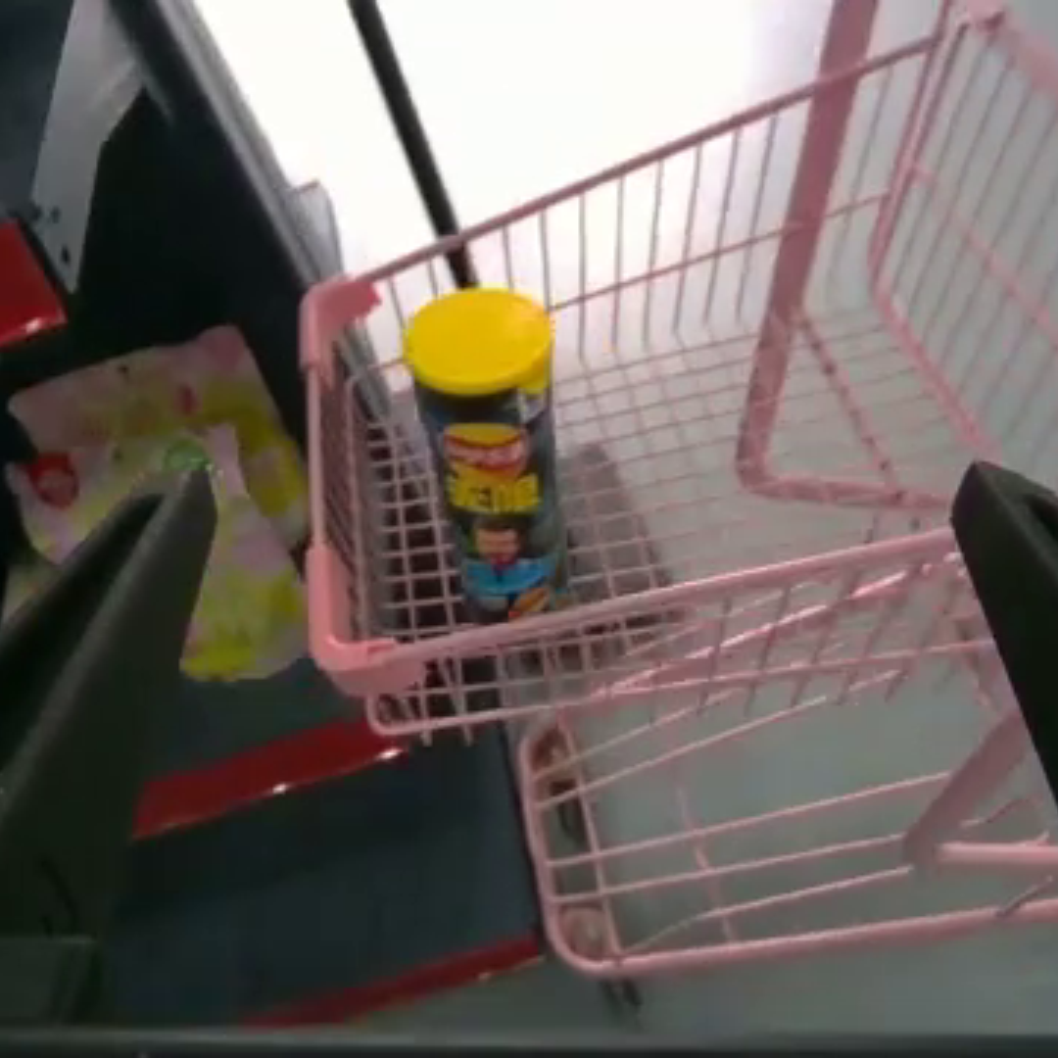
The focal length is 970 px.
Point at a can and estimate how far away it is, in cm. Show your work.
Location: (480, 336)
Edges: (437, 466), (554, 437)
Size in the image = √((554 − 437)² + (466 − 437)²) = 121 px
Real size ≈ 5.8 cm
Depth = focal length × real size ÷ size in the image = 970 × 5.8 ÷ 121 = 46.5 cm
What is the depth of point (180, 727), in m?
0.716
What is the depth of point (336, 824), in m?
1.062
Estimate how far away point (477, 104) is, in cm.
209.0
